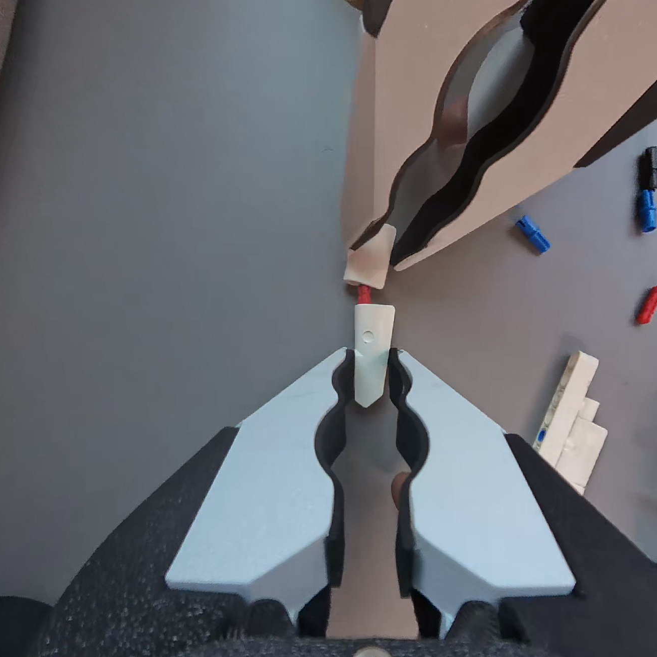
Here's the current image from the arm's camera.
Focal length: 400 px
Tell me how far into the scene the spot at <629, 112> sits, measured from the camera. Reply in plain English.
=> Maybe 0.10 meters.
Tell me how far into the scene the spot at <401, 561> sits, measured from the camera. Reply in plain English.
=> Maybe 0.07 meters.
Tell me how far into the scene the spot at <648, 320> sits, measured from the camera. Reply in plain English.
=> Maybe 0.15 meters.
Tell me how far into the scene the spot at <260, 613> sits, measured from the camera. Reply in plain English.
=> Maybe 0.05 meters.
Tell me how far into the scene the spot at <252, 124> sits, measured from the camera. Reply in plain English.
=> Maybe 0.17 meters.
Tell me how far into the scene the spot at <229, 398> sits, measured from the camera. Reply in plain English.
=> Maybe 0.16 meters.
